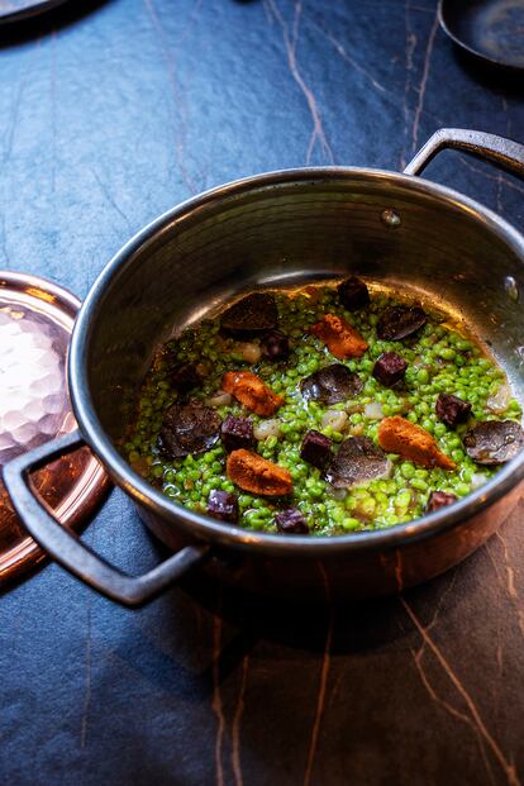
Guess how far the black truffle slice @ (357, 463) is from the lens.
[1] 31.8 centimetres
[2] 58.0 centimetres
[2]
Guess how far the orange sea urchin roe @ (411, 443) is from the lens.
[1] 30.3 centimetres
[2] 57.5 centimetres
[2]
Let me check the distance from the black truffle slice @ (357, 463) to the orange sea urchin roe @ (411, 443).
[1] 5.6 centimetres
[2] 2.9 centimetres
[2]
